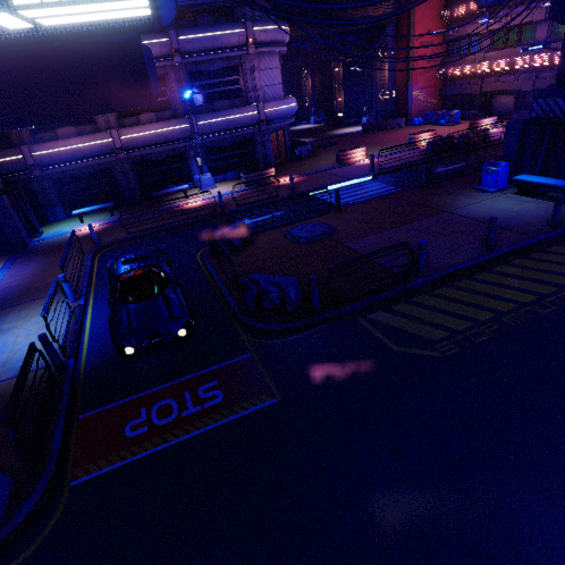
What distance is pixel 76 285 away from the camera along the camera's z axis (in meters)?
13.9

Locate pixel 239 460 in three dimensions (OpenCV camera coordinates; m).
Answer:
(-0.78, 3.24, 6.51)

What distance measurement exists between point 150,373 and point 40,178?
20.0 meters

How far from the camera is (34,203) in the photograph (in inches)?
918

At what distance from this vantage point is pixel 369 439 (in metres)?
6.54

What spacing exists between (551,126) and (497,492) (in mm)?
15422

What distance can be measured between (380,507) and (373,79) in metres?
43.3

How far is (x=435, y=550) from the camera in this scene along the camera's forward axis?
4898mm

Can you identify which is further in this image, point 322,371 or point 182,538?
point 322,371

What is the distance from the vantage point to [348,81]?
45.2 meters

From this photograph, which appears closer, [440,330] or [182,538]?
[182,538]

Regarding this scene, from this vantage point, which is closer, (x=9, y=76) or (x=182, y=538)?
(x=9, y=76)

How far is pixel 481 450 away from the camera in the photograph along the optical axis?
6.09m

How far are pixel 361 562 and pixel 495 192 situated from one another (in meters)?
16.5

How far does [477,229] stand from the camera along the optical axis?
13.4 m

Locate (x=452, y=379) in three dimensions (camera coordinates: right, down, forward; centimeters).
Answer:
(350, 202, 755)

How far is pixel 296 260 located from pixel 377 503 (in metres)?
8.84

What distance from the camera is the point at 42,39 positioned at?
4026mm

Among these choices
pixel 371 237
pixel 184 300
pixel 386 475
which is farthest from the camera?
pixel 371 237

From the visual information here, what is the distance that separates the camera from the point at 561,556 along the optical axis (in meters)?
4.68

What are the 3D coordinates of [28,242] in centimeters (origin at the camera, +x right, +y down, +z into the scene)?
(-1412, -222, 1993)

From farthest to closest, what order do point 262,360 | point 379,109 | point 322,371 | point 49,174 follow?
1. point 379,109
2. point 49,174
3. point 262,360
4. point 322,371

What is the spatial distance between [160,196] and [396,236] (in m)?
18.2
